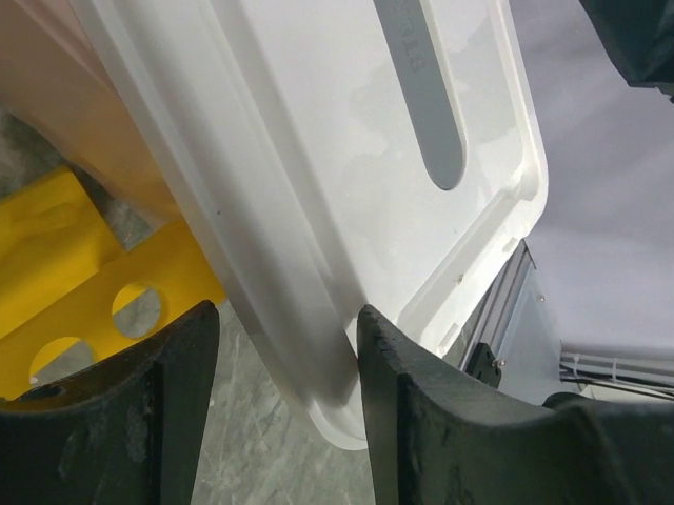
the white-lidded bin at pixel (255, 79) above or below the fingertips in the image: above
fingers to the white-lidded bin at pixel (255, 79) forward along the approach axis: 3.2 centimetres
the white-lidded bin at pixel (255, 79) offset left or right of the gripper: 0.8 centimetres left
